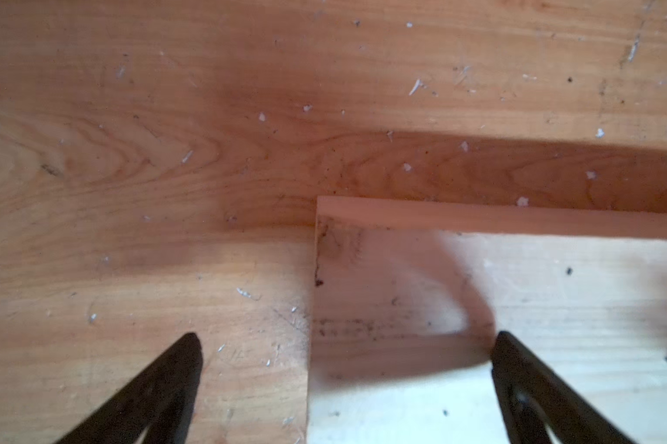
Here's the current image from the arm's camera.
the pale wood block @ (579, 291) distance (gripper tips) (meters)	0.077
